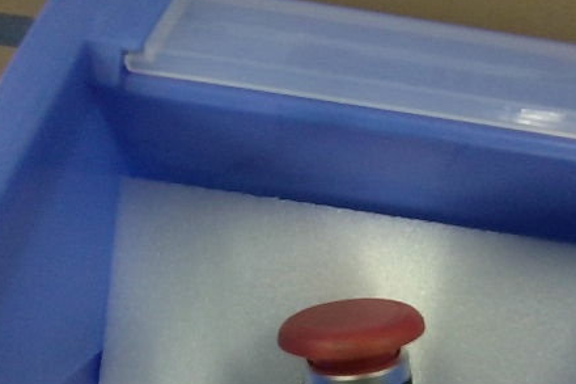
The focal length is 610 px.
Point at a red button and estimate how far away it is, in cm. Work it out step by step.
Pixel: (352, 330)
Edges: (278, 336), (418, 336)
Apparent size = 418 − 278 = 140 px
Real size ≈ 3.7 cm
Depth = focal length × real size / apparent size = 610 × 3.7 / 140 = 16.1 cm
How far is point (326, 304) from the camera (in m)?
0.176
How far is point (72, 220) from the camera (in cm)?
14.2
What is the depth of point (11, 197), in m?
0.110
